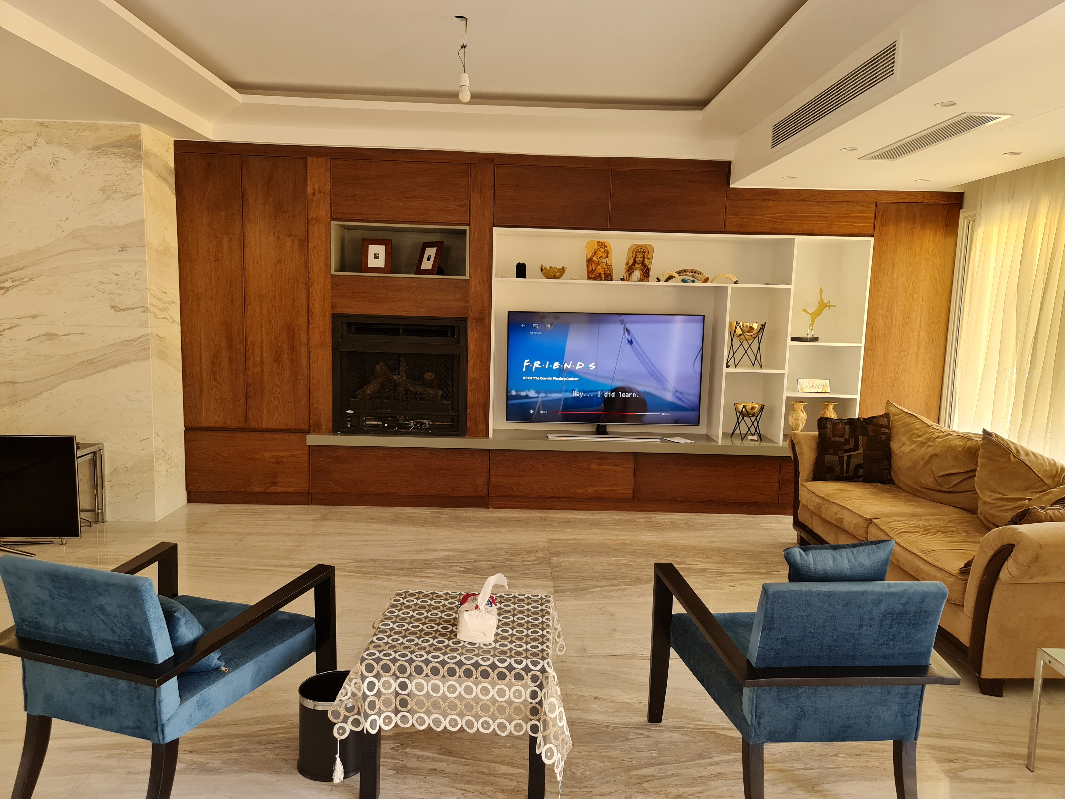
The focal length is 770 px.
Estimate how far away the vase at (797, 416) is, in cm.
580.1
